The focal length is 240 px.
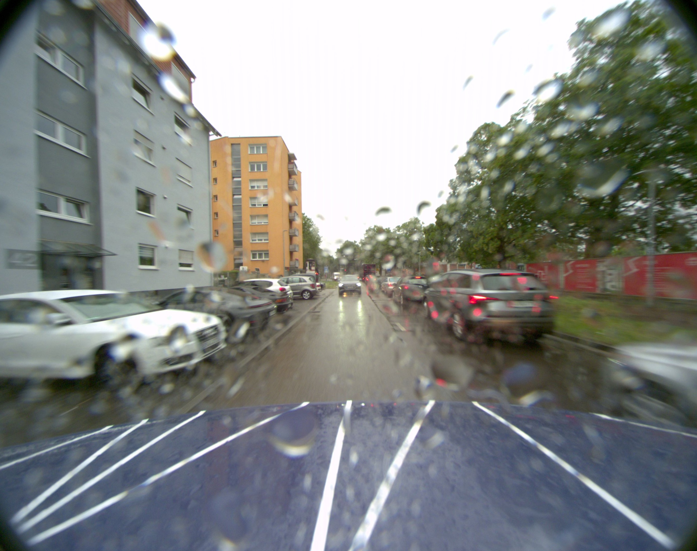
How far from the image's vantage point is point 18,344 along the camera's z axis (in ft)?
11.2

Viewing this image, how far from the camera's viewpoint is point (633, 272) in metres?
8.94

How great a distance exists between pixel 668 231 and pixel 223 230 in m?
44.7

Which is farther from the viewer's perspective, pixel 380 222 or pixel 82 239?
pixel 380 222

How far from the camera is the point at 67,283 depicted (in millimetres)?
9265

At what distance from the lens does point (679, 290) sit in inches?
303

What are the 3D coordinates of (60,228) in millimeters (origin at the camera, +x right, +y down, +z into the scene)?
(-10667, -1855, 9039)

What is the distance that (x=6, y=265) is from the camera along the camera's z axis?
24.3 feet

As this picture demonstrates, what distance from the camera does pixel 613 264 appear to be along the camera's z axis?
9631 mm

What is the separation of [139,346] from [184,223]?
1527 cm

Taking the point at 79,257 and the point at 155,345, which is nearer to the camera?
the point at 155,345

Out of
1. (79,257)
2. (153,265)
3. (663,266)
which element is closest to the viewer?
(663,266)

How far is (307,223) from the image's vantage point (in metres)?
61.9

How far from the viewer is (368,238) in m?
70.5

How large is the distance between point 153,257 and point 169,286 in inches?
73.7

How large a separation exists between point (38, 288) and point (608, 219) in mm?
23420

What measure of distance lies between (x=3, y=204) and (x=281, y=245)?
30.9 meters

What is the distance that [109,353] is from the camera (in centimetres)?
333

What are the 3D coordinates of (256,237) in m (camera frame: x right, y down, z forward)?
(-14.71, -6.38, 38.42)

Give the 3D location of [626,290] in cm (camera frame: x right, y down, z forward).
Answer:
(1038, 47, 917)

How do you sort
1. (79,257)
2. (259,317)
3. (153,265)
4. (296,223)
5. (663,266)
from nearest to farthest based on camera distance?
(259,317)
(663,266)
(79,257)
(153,265)
(296,223)

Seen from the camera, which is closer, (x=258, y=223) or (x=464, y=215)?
(x=464, y=215)

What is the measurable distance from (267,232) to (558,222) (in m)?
35.3
